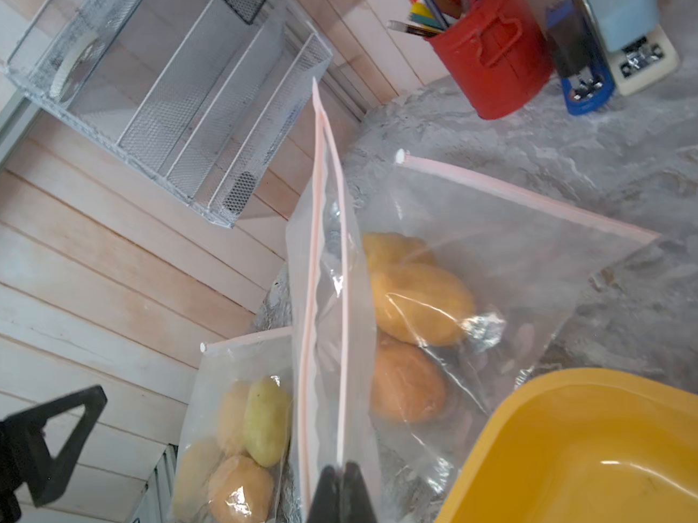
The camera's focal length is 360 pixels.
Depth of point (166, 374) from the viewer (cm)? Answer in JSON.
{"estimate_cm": 66.7}
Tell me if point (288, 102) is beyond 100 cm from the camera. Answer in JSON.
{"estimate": false}
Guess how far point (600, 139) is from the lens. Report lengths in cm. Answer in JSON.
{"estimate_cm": 32.0}
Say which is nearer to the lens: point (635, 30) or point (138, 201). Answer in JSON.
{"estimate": "point (635, 30)"}
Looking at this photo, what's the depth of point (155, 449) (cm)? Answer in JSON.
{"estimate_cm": 66.8}
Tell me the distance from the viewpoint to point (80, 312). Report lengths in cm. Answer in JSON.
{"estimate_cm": 58.7}
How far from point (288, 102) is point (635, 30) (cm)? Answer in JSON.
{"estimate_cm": 46.7}
